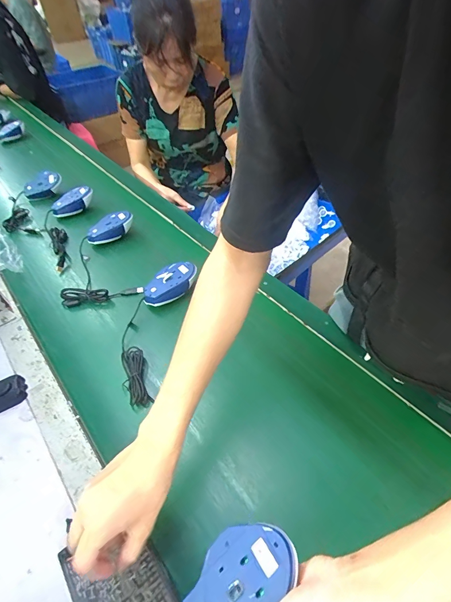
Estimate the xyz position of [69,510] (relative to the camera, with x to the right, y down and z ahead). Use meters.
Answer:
(-0.205, 0.274, 0.420)

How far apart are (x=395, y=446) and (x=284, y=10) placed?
21.51 inches

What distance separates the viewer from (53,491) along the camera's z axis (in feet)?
1.43

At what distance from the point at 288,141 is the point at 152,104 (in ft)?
3.23

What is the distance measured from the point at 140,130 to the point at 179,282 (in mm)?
710

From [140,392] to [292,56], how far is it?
0.47m

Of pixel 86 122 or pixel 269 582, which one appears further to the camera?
pixel 86 122

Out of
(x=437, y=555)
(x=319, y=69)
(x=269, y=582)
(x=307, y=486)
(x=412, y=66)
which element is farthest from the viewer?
(x=307, y=486)

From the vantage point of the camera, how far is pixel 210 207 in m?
1.15

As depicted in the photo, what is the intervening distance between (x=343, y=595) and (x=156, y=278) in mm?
536

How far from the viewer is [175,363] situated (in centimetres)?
37.1

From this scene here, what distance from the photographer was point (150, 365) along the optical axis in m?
0.56

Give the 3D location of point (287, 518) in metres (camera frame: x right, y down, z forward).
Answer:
(0.092, 0.321, 0.474)

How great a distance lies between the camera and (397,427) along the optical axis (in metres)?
0.50

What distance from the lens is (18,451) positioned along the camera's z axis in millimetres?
469

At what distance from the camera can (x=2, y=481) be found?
445mm

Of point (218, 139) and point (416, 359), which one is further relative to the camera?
point (218, 139)

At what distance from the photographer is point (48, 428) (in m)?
0.49

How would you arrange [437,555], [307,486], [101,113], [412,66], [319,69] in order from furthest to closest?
[101,113] → [307,486] → [437,555] → [319,69] → [412,66]

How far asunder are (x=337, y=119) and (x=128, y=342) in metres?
0.49

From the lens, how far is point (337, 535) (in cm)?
45.0

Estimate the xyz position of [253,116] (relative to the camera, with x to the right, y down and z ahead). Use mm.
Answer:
(23, -149, 260)
